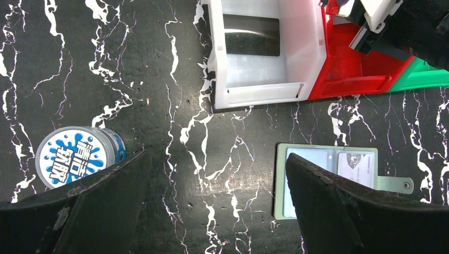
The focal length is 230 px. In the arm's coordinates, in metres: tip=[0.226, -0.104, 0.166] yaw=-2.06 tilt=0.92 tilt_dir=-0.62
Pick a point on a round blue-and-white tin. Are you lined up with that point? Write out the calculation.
Round blue-and-white tin: at (78, 150)
Going straight down, the gripper lands at: (197, 146)
Error right in the picture ≈ -0.118 m
Error up in the picture ≈ 0.000 m
Picture right, in the arm's axes = (cos(yaw), sin(yaw)) = (cos(-2.06), sin(-2.06)) = (-0.470, -0.883)
Picture up, in the arm's axes = (-sin(yaw), cos(yaw)) = (0.883, -0.470)
Move = error right × picture right + error up × picture up = -0.118 × (-0.470, -0.883) + 0.000 × (0.883, -0.470) = (0.055, 0.104) m
New position = tip + move = (0.226, -0.104) + (0.055, 0.104) = (0.281, 0.000) m
Distance to move = √(0.055² + 0.104²) = 0.118 m
Lined up (within 0.02 m)? 0.118 ≥ 0.02, so no
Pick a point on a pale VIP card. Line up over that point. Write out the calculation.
Pale VIP card: at (356, 163)
Going straight down, the gripper lands at: (197, 146)
Error right in the picture ≈ 0.225 m
Error up in the picture ≈ -0.025 m
Picture right, in the arm's axes = (cos(yaw), sin(yaw)) = (cos(-2.06), sin(-2.06)) = (-0.470, -0.883)
Picture up, in the arm's axes = (-sin(yaw), cos(yaw)) = (0.883, -0.470)
Move = error right × picture right + error up × picture up = 0.225 × (-0.470, -0.883) + (-0.025) × (0.883, -0.470) = (-0.128, -0.187) m
New position = tip + move = (0.226, -0.104) + (-0.128, -0.187) = (0.098, -0.291) m
Distance to move = √((-0.128)² + (-0.187)²) = 0.227 m
Lined up before moving (within 0.02 m)? 0.227 ≥ 0.02, so no
